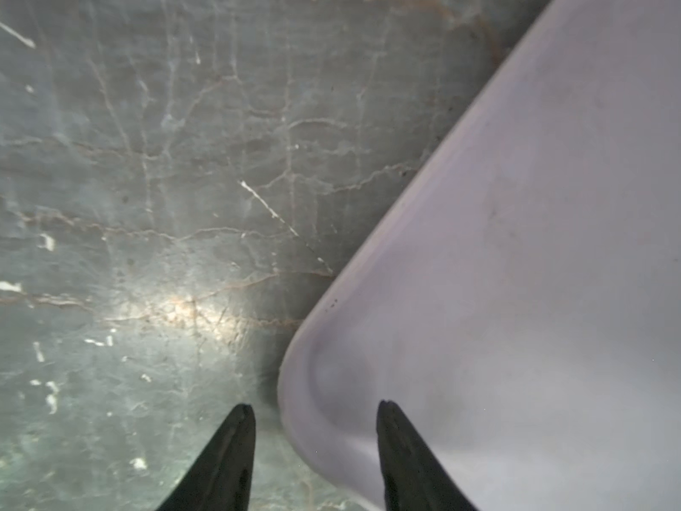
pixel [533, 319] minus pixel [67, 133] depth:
2.5 cm
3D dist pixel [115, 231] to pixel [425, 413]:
12.1 cm
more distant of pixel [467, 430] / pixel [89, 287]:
pixel [467, 430]
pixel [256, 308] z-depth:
9.5 cm
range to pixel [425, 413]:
10.7 cm
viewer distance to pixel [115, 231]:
8.6 cm
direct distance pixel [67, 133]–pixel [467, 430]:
16.2 cm
